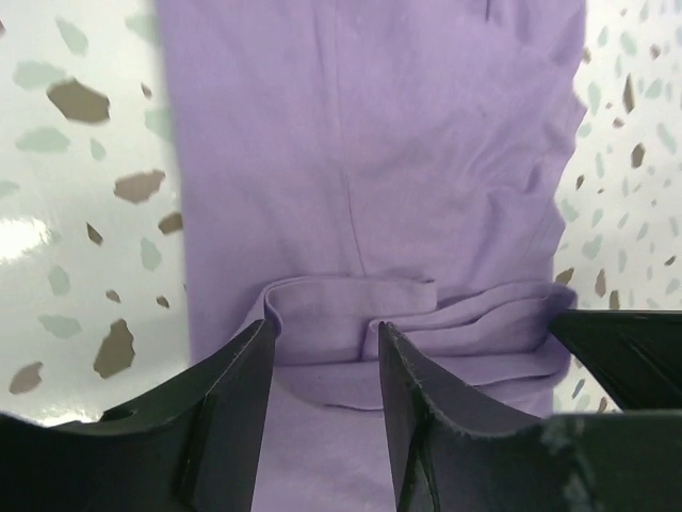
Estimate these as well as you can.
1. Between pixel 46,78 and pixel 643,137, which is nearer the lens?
pixel 46,78
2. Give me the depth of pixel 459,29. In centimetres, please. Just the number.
23.5
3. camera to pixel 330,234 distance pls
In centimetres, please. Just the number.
20.5
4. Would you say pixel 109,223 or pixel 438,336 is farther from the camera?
pixel 438,336
